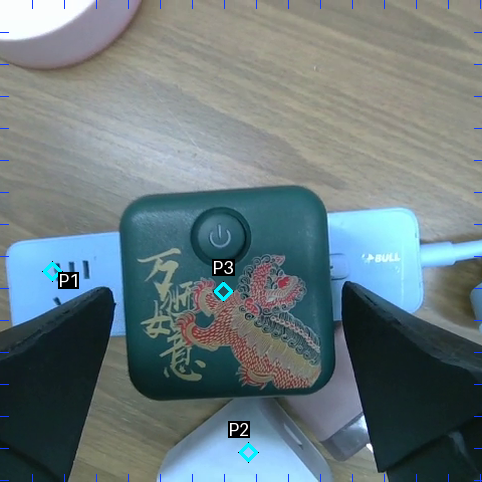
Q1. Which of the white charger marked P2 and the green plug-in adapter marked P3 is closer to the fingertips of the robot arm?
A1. the green plug-in adapter

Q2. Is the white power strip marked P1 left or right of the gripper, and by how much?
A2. left: 7.4 centimetres

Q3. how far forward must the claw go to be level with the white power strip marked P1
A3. ~1.8 centimetres

